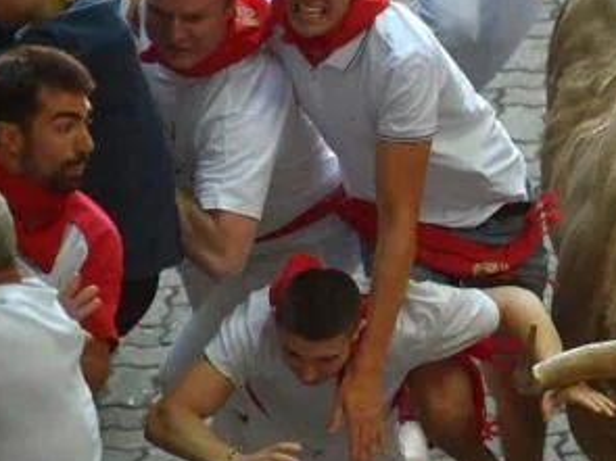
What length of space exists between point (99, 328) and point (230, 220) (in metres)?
1.17

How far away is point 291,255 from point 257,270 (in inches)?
5.2

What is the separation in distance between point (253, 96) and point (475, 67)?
15.1 feet

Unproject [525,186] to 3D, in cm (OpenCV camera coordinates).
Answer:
(69, -14, 1624)

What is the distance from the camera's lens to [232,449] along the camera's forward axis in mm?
14621

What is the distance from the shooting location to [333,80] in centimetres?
1520

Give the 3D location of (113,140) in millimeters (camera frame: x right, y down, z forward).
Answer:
(-558, -258, 14757)

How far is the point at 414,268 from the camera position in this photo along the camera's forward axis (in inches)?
629

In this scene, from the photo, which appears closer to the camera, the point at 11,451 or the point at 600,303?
the point at 11,451

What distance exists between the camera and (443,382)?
15.6 m

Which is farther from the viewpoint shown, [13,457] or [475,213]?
[475,213]

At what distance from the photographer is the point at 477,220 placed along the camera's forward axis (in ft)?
52.3

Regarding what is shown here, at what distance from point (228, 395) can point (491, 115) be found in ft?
5.21

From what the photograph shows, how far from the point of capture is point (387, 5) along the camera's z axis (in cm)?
1528

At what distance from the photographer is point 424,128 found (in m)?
15.0

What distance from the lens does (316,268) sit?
14625 mm

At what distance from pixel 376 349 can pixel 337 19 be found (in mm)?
994

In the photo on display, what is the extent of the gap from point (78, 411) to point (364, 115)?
8.21ft

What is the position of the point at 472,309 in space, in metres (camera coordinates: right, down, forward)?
(0.49, 0.24, 15.24)

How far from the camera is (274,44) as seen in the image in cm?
1544
